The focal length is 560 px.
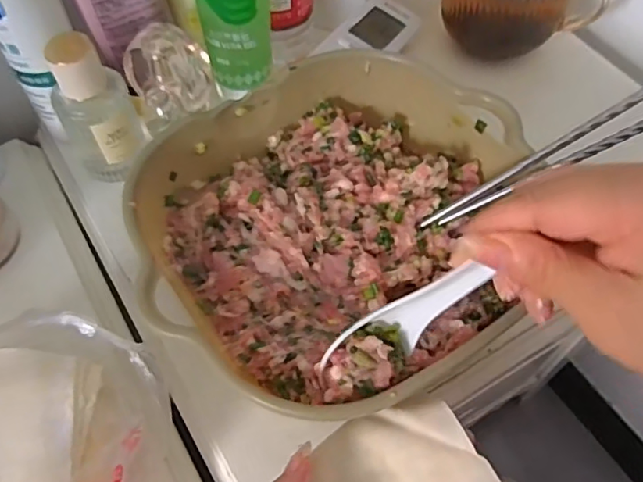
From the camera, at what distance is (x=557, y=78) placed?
51.4 centimetres

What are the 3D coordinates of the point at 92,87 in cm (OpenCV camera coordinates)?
(-15.4, -10.0, 38.8)

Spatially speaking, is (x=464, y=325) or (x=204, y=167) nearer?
(x=464, y=325)

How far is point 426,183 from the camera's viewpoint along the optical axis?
1.177ft

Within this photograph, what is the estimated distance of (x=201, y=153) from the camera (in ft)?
1.252

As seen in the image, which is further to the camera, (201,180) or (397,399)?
(201,180)

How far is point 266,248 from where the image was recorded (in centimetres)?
34.8

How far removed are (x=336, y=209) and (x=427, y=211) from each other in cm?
5.7

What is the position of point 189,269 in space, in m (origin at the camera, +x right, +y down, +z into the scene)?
(-0.083, 0.019, 0.350)

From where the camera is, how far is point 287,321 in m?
0.323

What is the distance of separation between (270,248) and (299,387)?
3.55 inches

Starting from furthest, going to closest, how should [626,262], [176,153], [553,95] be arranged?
1. [553,95]
2. [176,153]
3. [626,262]

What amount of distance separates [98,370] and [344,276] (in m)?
0.155

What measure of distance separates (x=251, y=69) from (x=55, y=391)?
0.919 feet

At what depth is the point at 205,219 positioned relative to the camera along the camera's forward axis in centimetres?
36.3

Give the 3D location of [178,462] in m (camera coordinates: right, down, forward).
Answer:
(-0.089, 0.138, 0.330)

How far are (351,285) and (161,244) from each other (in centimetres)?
12.4

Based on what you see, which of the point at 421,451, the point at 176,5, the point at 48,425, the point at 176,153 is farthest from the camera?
the point at 176,5

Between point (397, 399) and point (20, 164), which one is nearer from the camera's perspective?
point (397, 399)

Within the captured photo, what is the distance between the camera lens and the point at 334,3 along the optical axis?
514 mm

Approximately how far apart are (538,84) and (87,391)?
0.439 meters

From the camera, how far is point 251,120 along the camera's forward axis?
0.397 meters

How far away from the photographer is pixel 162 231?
1.203ft
